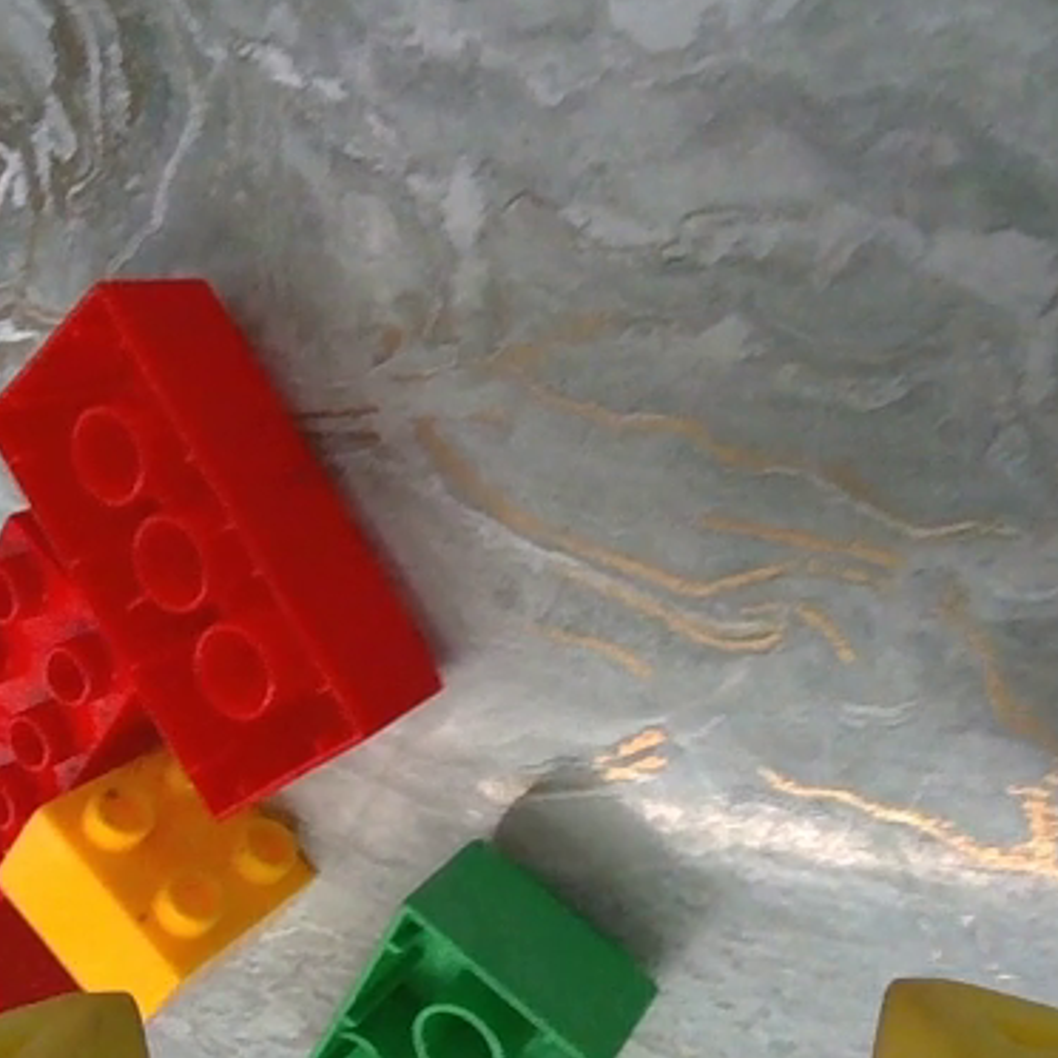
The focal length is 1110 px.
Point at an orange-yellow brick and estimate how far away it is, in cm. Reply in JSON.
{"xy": [129, 877], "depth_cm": 15.4}
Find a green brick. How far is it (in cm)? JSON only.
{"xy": [493, 1005], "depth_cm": 14.0}
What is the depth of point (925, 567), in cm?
11.8
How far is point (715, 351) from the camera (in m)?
0.123
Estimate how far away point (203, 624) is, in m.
0.149
